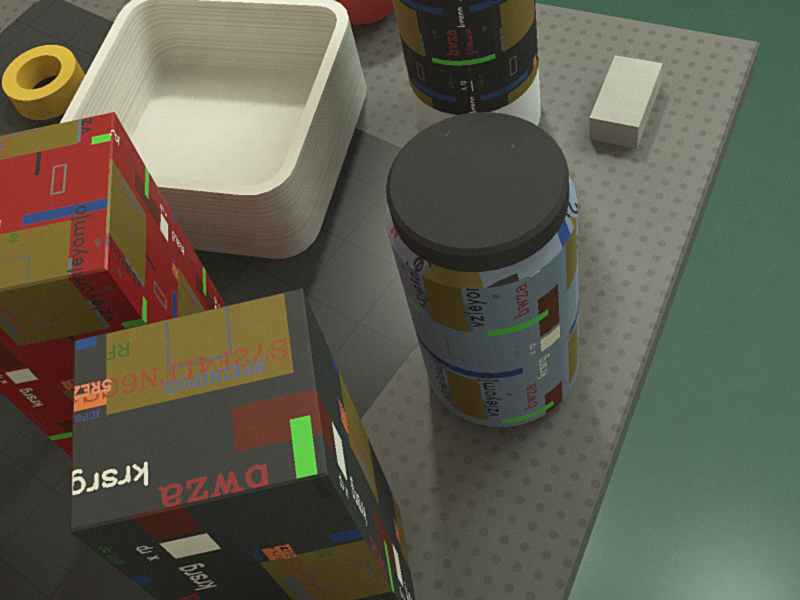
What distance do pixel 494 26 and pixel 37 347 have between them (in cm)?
28.0

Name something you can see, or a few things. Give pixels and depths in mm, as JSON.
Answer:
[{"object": "jar", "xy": [489, 264], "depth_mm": 375}, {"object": "block", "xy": [625, 101], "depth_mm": 572}]

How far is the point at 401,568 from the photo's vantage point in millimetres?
423

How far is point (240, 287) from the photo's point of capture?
1.860 feet

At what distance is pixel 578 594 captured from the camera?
1.120 meters

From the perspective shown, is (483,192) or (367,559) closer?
(367,559)

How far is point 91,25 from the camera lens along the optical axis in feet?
2.342

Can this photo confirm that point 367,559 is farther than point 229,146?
No

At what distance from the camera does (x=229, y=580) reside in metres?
0.334

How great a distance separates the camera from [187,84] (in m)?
0.660

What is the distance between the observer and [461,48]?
514mm

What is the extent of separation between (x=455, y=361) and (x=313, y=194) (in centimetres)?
16.7

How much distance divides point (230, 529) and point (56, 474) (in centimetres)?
25.8

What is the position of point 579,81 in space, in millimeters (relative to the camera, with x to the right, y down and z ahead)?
(111, -135, 611)

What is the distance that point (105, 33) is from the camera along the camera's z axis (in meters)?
0.706

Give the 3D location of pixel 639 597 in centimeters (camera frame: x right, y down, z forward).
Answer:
(26.9, 33.4, 110.8)

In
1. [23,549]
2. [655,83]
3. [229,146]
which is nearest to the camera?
[23,549]

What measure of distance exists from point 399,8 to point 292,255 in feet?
0.498
